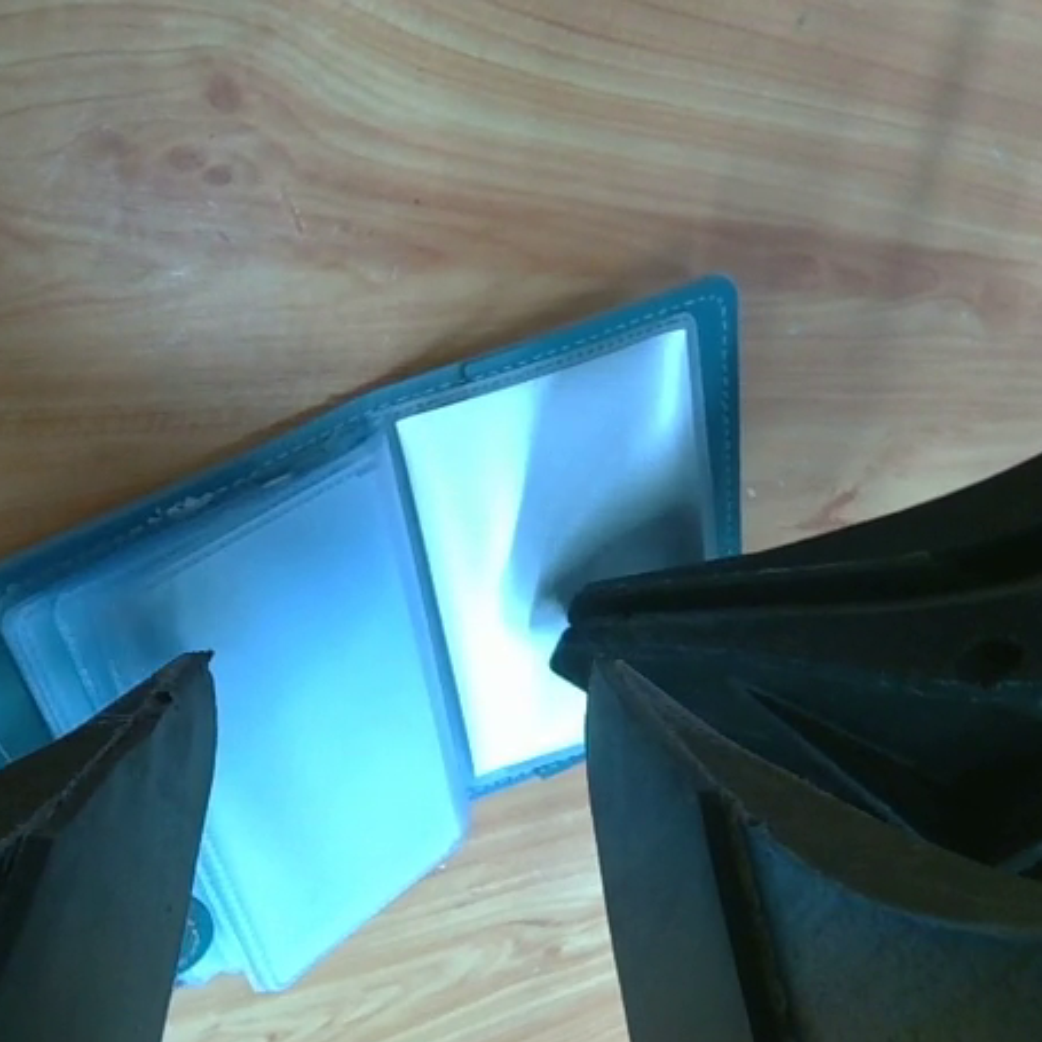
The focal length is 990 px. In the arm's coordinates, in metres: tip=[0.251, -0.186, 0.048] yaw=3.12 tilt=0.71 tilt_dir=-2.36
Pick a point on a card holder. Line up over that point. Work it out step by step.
Card holder: pixel (365, 559)
Spot straight below the gripper: (319, 609)
Gap right in the picture ~ 0.010 m
Gap up in the picture ~ 0.006 m
Picture right, in the arm's axes = (cos(yaw), sin(yaw)) = (cos(3.12), sin(3.12)) = (-1.000, 0.022)
Picture up, in the arm's axes = (-sin(yaw), cos(yaw)) = (-0.022, -1.000)
Move = gap right * picture right + gap up * picture up = 0.010 * (-1.000, 0.022) + 0.006 * (-0.022, -1.000) = (-0.010, -0.006) m
Goal = tip + move = (0.251, -0.186) + (-0.010, -0.006) = (0.241, -0.192) m
Distance to move = sqrt((-0.010)**2 + (-0.006)**2) = 0.012 m
Lined up before the move (within 0.02 m)? 0.012 < 0.02, so yes
